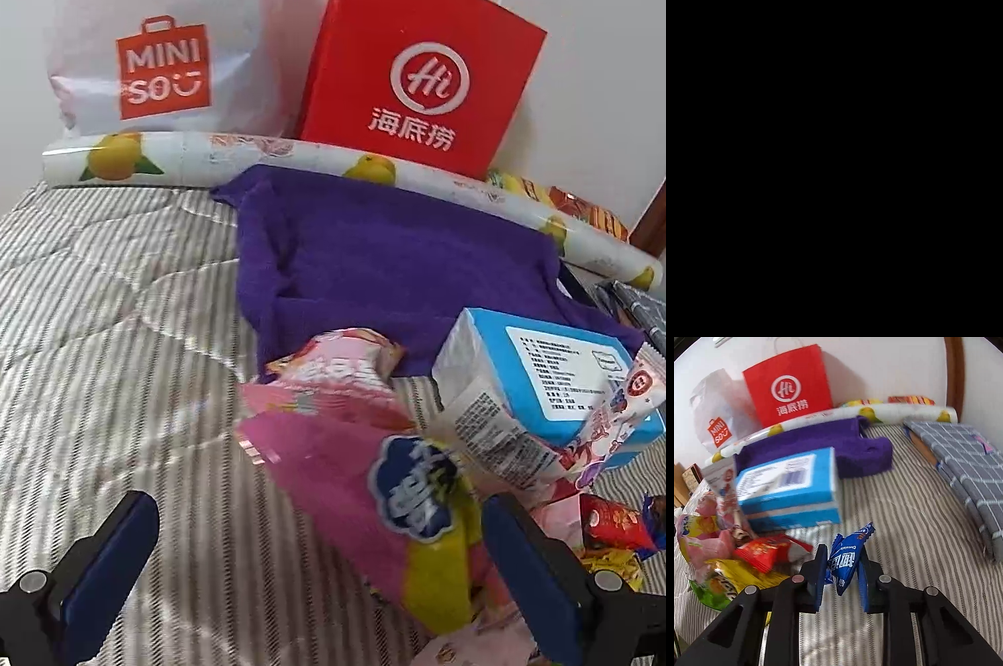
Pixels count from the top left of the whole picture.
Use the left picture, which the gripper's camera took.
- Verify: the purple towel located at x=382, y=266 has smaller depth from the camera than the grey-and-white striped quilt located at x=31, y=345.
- no
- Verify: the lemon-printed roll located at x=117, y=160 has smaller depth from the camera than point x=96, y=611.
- no
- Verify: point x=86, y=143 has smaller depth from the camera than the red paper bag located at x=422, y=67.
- yes
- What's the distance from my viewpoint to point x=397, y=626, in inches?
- That's 6 in.
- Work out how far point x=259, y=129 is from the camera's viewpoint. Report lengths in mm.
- I'd estimate 382 mm.
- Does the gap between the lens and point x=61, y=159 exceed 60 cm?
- no
